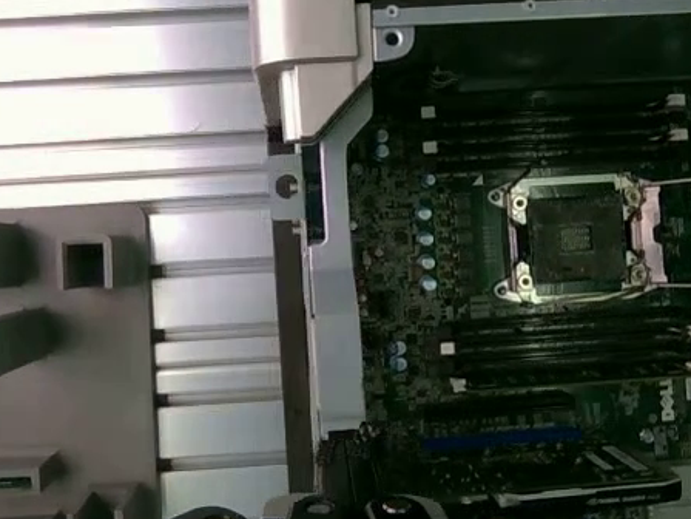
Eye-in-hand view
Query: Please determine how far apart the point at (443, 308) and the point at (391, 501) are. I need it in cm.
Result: 25.5
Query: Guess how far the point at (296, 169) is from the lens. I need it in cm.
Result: 22.6
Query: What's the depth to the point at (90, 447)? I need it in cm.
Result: 36.7
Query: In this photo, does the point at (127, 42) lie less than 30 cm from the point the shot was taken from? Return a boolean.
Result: false
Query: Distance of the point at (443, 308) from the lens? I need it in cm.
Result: 37.0
